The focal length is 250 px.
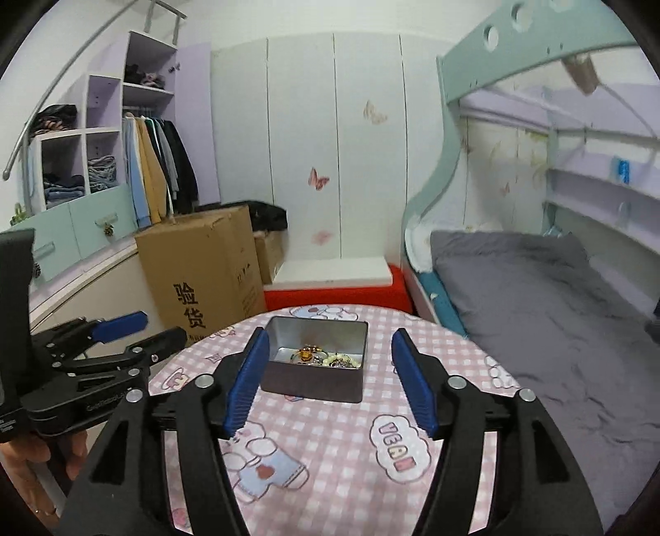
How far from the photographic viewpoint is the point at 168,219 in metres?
1.066

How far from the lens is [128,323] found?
16.9cm

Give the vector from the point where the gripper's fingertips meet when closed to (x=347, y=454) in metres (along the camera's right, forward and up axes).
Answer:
(0.020, 0.096, -0.166)

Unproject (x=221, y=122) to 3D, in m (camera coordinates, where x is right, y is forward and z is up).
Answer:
(-0.650, 1.264, 0.889)

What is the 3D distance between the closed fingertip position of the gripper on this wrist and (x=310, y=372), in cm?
17.5

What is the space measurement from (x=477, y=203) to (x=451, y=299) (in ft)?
2.678

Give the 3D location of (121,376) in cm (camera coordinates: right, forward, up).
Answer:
(-10.4, 8.8, -5.4)

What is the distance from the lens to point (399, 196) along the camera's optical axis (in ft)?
4.639

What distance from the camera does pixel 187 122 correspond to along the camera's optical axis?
46.61 inches

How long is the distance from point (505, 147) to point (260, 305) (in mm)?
1736

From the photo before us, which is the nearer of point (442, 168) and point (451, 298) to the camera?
point (451, 298)

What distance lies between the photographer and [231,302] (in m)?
0.923

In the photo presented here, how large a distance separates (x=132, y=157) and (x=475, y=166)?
186.4 centimetres

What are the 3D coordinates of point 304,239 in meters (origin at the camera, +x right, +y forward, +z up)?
(-0.151, 1.552, 0.179)

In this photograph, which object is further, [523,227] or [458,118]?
[523,227]

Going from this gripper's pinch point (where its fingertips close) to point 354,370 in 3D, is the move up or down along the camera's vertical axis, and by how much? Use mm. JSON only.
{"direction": "down", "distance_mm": 76}

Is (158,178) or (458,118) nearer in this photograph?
(158,178)

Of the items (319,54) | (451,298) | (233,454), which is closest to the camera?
(233,454)

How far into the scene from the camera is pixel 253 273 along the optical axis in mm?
1123

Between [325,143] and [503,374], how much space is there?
1367 mm

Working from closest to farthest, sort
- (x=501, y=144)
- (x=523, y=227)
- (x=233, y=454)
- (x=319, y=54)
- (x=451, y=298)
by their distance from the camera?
1. (x=233, y=454)
2. (x=451, y=298)
3. (x=319, y=54)
4. (x=501, y=144)
5. (x=523, y=227)

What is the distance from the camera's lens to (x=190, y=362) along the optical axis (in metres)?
0.364

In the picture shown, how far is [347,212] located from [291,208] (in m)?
0.331

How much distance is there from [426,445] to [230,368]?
257mm

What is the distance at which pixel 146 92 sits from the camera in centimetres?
87.6

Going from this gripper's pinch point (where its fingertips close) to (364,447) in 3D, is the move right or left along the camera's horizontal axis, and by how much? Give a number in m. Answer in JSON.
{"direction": "right", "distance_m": 0.038}

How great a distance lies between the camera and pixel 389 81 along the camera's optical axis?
113.3 cm
